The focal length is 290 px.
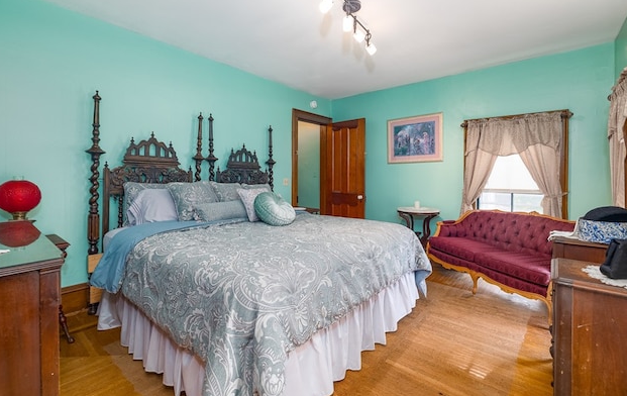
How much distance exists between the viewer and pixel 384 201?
4847 millimetres

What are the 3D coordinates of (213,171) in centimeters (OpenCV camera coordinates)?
(-123, -33, 354)

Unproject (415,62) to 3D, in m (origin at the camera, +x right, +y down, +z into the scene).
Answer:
(1.28, -1.71, 3.63)

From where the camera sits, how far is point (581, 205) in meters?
3.32

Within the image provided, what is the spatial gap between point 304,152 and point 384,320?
14.9ft

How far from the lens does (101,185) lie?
107 inches

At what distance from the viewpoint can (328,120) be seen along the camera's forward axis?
5.25 meters

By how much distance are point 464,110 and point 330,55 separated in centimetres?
205

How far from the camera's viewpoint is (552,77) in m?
3.41

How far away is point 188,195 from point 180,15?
1.64m

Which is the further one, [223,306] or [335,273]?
[335,273]

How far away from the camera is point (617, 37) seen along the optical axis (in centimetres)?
296

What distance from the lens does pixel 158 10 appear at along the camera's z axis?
253 cm

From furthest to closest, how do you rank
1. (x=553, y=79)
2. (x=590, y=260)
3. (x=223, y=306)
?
(x=553, y=79), (x=590, y=260), (x=223, y=306)

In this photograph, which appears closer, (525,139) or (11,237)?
(11,237)

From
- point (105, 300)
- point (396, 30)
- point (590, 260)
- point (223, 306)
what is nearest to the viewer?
point (223, 306)

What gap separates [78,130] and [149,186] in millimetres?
744

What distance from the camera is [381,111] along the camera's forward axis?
15.7 feet

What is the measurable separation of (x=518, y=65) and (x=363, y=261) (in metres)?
3.47

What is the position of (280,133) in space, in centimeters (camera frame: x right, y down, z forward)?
(-51, -99, 443)

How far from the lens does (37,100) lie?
2.37 metres

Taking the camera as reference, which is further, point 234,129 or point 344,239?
point 234,129

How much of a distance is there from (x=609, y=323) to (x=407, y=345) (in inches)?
50.9
